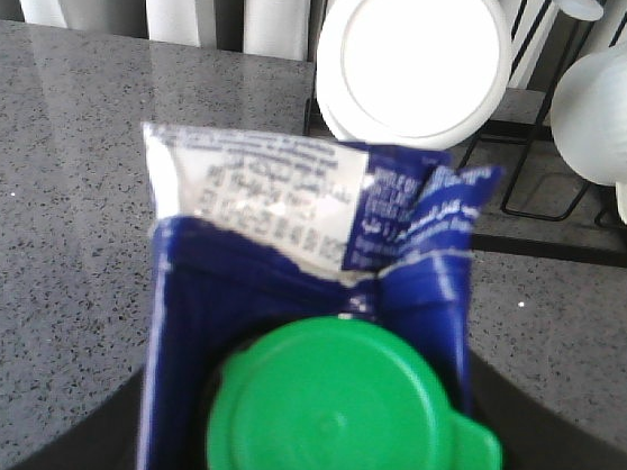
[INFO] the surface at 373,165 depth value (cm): 8
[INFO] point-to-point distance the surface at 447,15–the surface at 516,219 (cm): 18
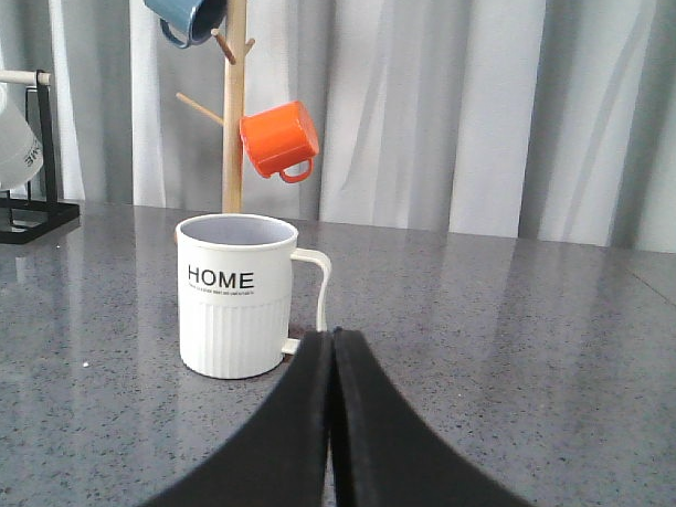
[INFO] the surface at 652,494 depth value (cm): 30
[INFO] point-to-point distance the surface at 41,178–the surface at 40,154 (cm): 9
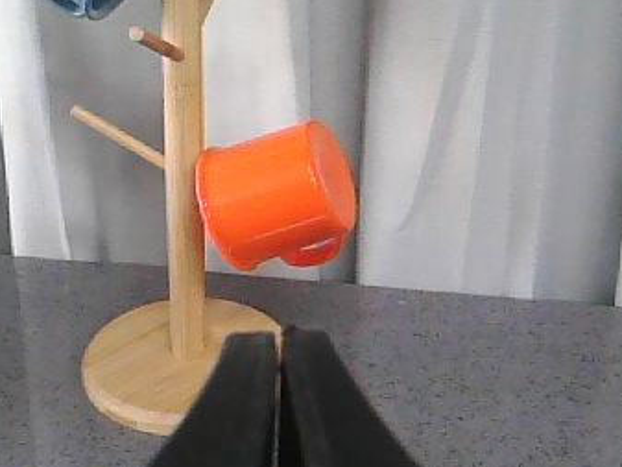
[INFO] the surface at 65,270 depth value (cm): 69
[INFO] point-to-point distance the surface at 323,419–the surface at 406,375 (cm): 50
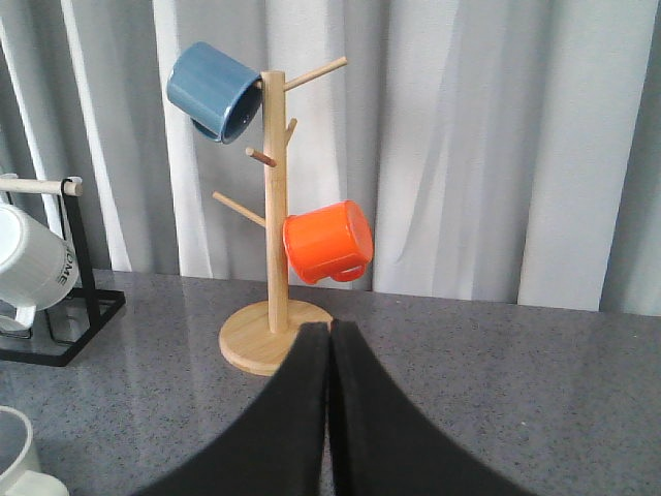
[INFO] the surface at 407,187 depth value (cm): 60
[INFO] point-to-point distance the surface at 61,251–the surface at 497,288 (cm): 51
